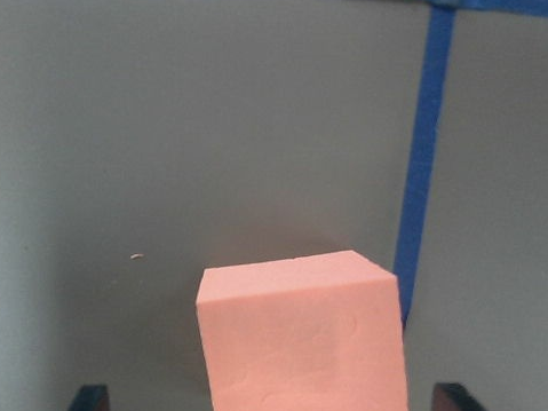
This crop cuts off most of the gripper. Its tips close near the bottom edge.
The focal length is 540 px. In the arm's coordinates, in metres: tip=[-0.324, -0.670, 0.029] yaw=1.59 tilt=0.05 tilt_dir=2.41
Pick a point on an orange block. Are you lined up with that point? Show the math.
Orange block: at (301, 333)
Where the gripper would land: (268, 399)
Gap right in the picture ≈ 0.005 m
Gap up in the picture ≈ 0.030 m
Picture right, in the arm's axes = (cos(yaw), sin(yaw)) = (cos(1.59), sin(1.59)) = (-0.019, 1.000)
Picture up, in the arm's axes = (-sin(yaw), cos(yaw)) = (-1.000, -0.019)
Move = gap right * picture right + gap up * picture up = 0.005 * (-0.019, 1.000) + 0.030 * (-1.000, -0.019) = (-0.030, 0.004) m
Goal = tip + move = (-0.324, -0.670) + (-0.030, 0.004) = (-0.354, -0.666) m
Distance to move = sqrt((-0.030)^2 + 0.004^2) = 0.030 m
Lined up (within 0.02 m)? 0.030 >= 0.02, so no
